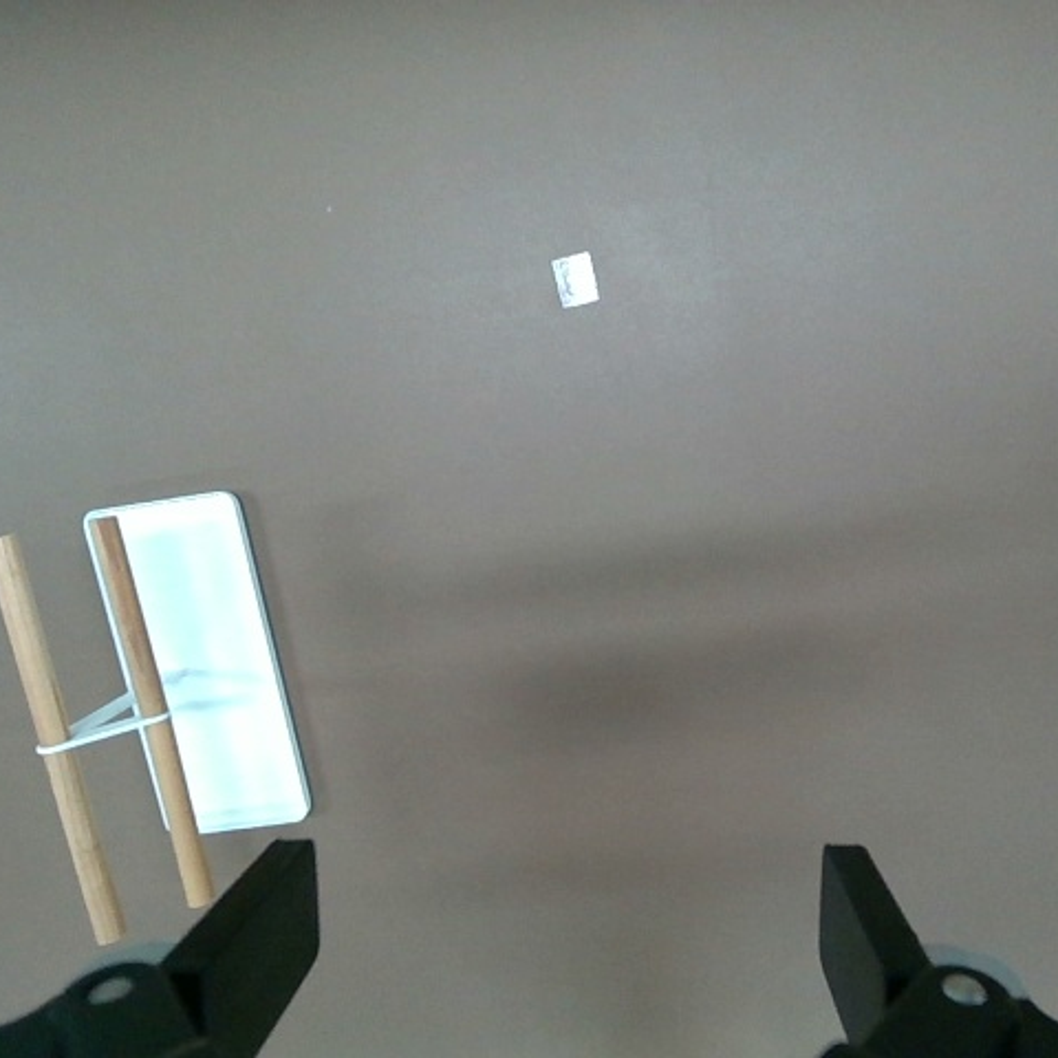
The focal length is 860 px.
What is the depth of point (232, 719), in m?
0.59
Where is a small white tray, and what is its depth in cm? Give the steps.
Location: (190, 552)
Endpoints: (158, 501), (240, 826)
Size in pixels = sqrt((240 - 158)**2 + (826 - 501)**2) = 335 px
Physical size ~ 23.6 cm
Depth = focal length * physical size / size in pixels = 860 * 23.6 / 335 = 60.6 cm
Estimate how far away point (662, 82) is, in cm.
51.6
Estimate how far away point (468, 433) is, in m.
0.56
